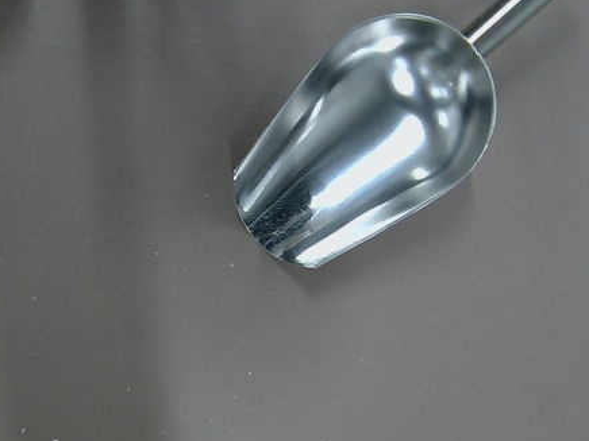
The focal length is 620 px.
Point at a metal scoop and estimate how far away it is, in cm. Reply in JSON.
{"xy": [387, 126], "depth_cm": 33.6}
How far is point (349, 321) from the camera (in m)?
0.357
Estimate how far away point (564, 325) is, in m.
0.357
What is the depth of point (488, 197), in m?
0.358
